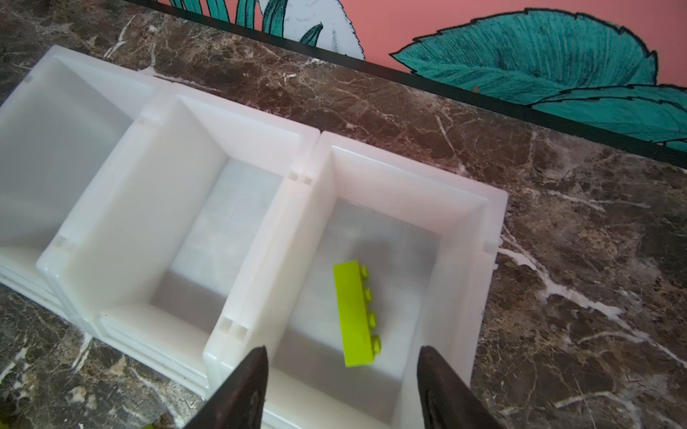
<question>tcp to the yellow lego @ x=356, y=319 along the approach axis, how far</question>
<answer>Around 0.066 meters</answer>
<question>Is the yellow lego @ x=356, y=319 to the gripper's left or to its right?</question>
<answer>Right</answer>
